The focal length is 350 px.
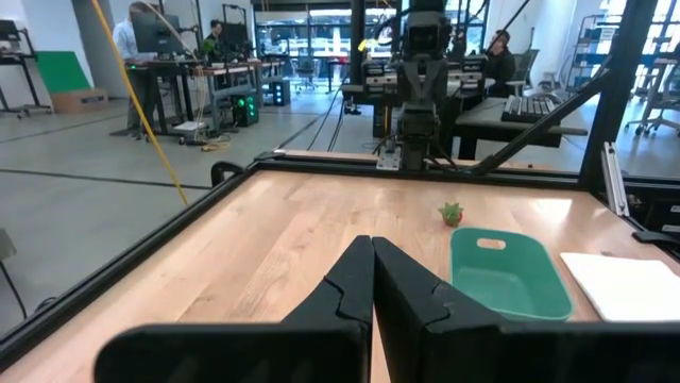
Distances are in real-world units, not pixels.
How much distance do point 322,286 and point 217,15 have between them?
18.214 feet

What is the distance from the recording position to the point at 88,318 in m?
0.364

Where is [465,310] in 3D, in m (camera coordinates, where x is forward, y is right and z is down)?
(0.062, 0.022, 0.021)

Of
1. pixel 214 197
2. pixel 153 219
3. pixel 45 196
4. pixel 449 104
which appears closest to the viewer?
pixel 214 197

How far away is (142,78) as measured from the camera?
12.691 ft

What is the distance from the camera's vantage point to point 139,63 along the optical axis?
3.723 meters

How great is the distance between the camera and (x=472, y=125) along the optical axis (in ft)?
3.504

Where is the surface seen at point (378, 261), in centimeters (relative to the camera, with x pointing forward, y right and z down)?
(8.8, 0.9, 1.7)

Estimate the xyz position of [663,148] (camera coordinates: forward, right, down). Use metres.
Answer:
(3.753, 3.537, -0.513)

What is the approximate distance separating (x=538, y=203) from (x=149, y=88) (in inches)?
173.44

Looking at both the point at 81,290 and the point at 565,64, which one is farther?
the point at 565,64

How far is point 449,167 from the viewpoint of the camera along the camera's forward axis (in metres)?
0.786

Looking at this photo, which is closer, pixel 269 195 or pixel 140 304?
pixel 140 304

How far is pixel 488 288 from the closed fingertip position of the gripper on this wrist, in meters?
0.358

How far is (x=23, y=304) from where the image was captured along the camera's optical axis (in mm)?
1607

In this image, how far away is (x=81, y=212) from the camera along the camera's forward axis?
251.7 cm

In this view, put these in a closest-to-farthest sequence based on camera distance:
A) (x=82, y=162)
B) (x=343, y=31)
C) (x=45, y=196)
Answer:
(x=45, y=196) → (x=82, y=162) → (x=343, y=31)

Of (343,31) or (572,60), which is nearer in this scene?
(572,60)

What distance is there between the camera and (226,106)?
197.06 inches

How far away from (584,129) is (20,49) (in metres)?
7.206

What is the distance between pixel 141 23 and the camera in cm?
366.2

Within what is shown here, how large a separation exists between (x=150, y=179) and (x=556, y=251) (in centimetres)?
340.0

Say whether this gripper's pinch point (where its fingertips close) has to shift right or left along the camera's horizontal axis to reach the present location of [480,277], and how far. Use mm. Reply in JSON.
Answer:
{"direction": "right", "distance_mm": 165}

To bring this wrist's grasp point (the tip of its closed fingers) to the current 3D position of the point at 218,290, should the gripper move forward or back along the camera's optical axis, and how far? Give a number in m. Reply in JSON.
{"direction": "forward", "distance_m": 0.304}

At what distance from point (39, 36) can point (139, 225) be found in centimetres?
503.1

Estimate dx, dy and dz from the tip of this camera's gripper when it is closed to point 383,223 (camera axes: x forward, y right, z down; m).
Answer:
(0.466, 0.057, 0.029)

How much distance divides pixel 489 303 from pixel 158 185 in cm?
320.1
